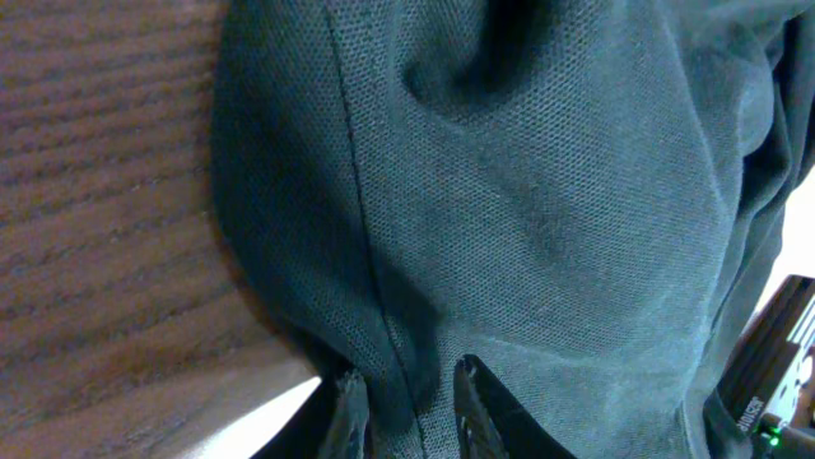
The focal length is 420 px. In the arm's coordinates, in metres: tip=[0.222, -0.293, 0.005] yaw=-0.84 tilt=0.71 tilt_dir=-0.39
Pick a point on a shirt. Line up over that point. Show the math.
Shirt: at (510, 191)
Going straight down, the gripper lands at: (405, 375)
Error right in the picture ≈ 0.023 m
Error up in the picture ≈ 0.042 m
Picture right, in the arm's axes = (cos(yaw), sin(yaw)) = (cos(-0.84), sin(-0.84)) = (0.667, -0.745)
Picture up, in the arm's axes = (-sin(yaw), cos(yaw)) = (0.745, 0.667)
Move = error right × picture right + error up × picture up = 0.023 × (0.667, -0.745) + 0.042 × (0.745, 0.667) = (0.047, 0.011) m
Target = tip + move = (0.222, -0.293) + (0.047, 0.011) = (0.269, -0.282) m
Length of the move = √(0.047² + 0.011²) = 0.048 m
Already lined up (within 0.02 m)? 0.048 ≥ 0.02, so no
